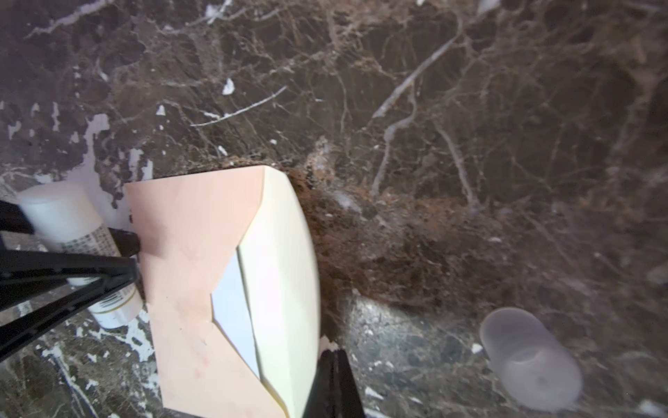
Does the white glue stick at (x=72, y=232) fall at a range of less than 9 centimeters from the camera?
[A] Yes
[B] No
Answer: B
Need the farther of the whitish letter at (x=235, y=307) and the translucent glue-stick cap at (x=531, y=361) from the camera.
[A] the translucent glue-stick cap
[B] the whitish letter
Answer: B
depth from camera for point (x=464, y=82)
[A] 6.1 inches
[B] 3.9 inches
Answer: B
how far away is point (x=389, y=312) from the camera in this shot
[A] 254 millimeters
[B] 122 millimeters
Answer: B
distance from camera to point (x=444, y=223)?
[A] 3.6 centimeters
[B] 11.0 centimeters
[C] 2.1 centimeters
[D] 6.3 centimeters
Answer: B
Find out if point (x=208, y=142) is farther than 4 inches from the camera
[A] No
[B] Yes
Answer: B
